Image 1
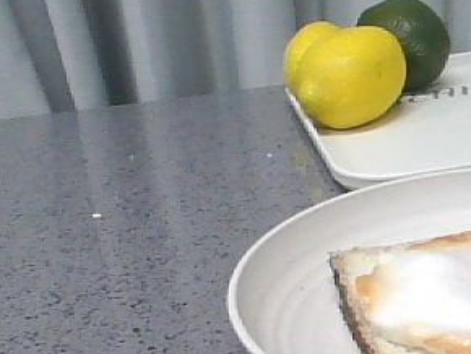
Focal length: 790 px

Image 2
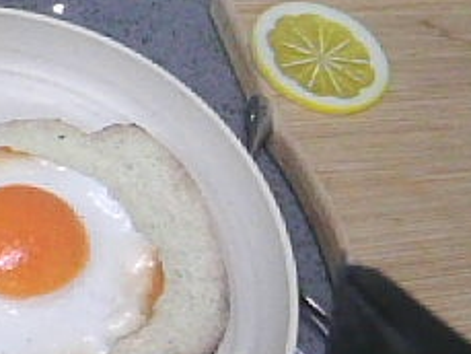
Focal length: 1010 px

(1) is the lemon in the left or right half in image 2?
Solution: right
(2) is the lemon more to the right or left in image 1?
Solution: right
